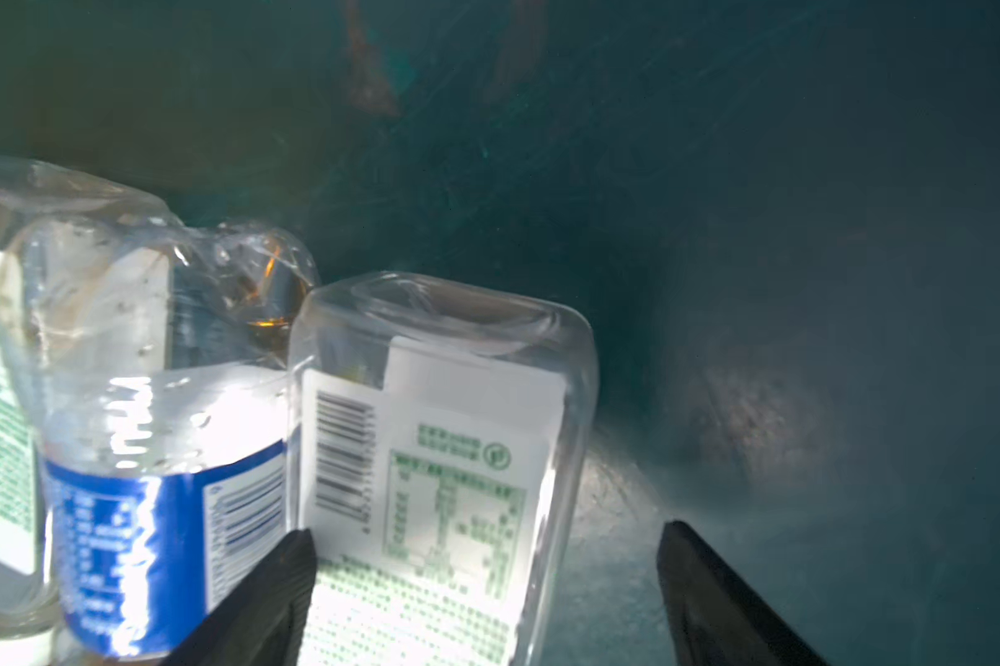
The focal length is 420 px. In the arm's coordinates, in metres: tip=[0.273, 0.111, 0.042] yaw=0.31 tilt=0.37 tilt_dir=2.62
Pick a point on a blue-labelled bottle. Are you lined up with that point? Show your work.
Blue-labelled bottle: pixel (159, 484)
Going straight down, the gripper lands at: (469, 546)
Gap right in the picture ≈ -0.062 m
Gap up in the picture ≈ 0.018 m
Picture right, in the arm's axes = (cos(yaw), sin(yaw)) = (cos(0.31), sin(0.31)) = (0.952, 0.305)
Picture up, in the arm's axes = (-sin(yaw), cos(yaw)) = (-0.305, 0.952)
Move = gap right * picture right + gap up * picture up = -0.062 * (0.952, 0.305) + 0.018 * (-0.305, 0.952) = (-0.065, -0.002) m
Target = tip + move = (0.273, 0.111) + (-0.065, -0.002) = (0.208, 0.109) m
Length of the move = sqrt((-0.065)^2 + (-0.002)^2) = 0.065 m
Lined up (within 0.02 m)? 0.065 >= 0.02, so no
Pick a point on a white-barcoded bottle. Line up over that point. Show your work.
White-barcoded bottle: pixel (441, 459)
Going straight down, the gripper lands at: (469, 546)
Gap right in the picture ≈ -0.003 m
Gap up in the picture ≈ 0.025 m
Picture right, in the arm's axes = (cos(yaw), sin(yaw)) = (cos(0.31), sin(0.31)) = (0.952, 0.305)
Picture up, in the arm's axes = (-sin(yaw), cos(yaw)) = (-0.305, 0.952)
Move = gap right * picture right + gap up * picture up = -0.003 * (0.952, 0.305) + 0.025 * (-0.305, 0.952) = (-0.010, 0.023) m
Target = tip + move = (0.273, 0.111) + (-0.010, 0.023) = (0.263, 0.134) m
Length of the move = sqrt((-0.010)^2 + 0.023^2) = 0.025 m
Lined up to begin with (within 0.02 m)? 0.025 >= 0.02, so no
